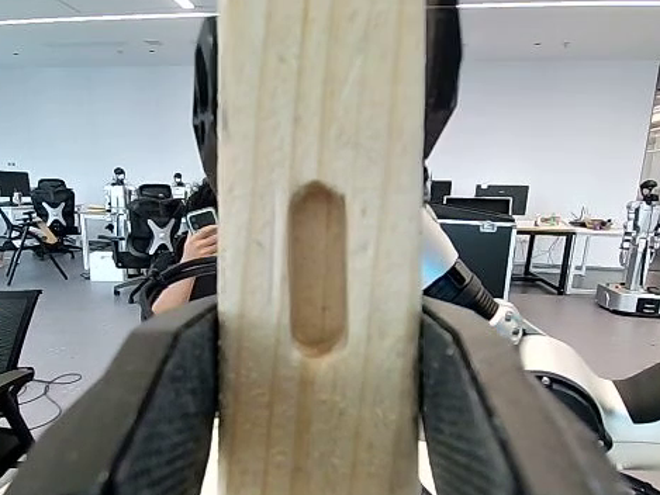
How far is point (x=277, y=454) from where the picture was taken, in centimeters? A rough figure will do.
8 centimeters
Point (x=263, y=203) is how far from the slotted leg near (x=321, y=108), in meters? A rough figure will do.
0.02 meters
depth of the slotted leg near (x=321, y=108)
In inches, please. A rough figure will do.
3 inches
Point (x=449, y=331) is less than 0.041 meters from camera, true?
no
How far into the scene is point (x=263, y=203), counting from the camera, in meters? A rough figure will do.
0.08 meters
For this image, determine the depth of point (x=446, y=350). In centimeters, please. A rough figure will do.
7 centimeters
